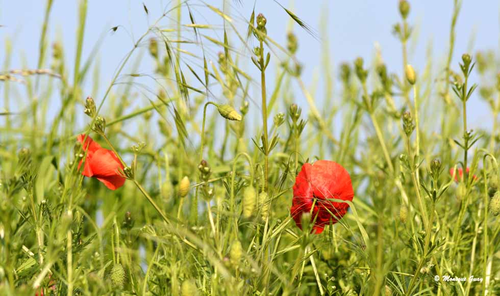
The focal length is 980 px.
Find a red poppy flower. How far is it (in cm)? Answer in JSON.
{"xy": [321, 193], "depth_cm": 72.4}
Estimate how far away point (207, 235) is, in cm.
63.9
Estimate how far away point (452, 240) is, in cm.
80.1
